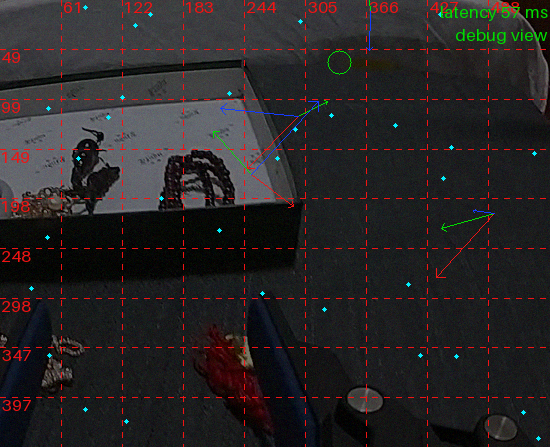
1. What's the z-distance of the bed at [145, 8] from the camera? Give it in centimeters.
Approximately 53 cm
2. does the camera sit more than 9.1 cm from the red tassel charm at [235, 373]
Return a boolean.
True
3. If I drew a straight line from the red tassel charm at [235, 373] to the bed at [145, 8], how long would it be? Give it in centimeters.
Approximately 49 cm
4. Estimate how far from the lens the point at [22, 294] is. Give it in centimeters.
Approximately 22 cm
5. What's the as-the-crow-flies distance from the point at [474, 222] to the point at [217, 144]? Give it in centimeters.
Approximately 19 cm
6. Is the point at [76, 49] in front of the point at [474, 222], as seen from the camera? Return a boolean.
False
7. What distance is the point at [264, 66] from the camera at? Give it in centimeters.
Approximately 54 cm
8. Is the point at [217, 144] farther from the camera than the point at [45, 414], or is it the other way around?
The point at [217, 144]
